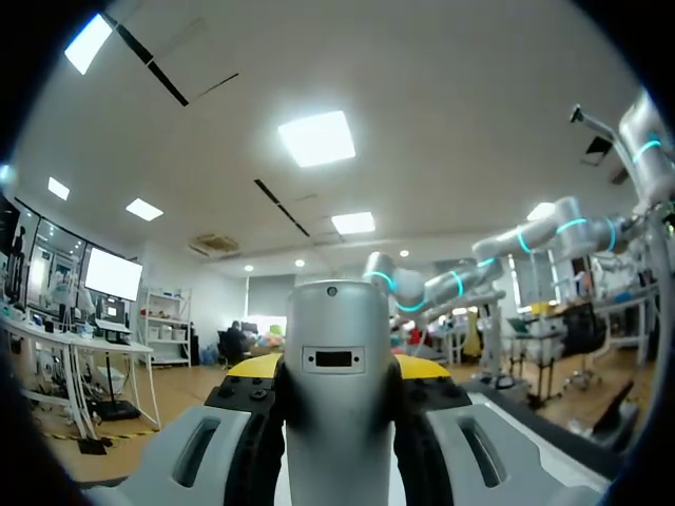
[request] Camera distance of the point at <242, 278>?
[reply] about 572.6 centimetres
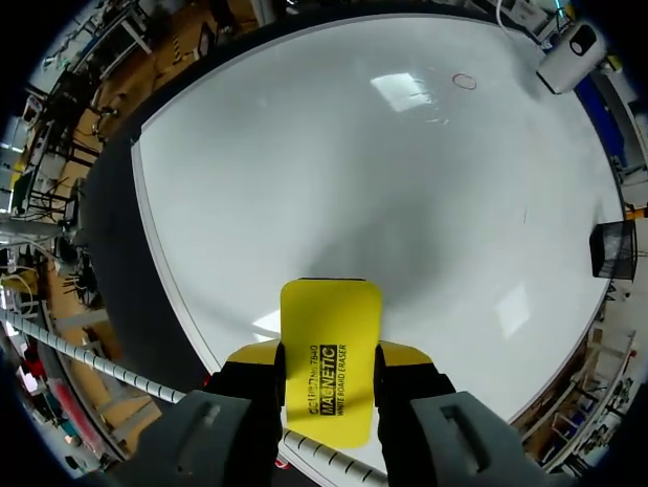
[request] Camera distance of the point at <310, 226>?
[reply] about 16.4 centimetres
